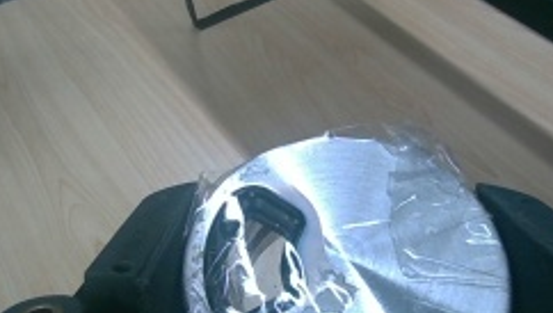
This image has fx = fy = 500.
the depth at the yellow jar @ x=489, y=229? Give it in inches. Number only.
not in frame

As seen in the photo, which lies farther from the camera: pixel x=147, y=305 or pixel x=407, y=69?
pixel x=407, y=69

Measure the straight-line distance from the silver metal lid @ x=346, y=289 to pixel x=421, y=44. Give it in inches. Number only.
21.2

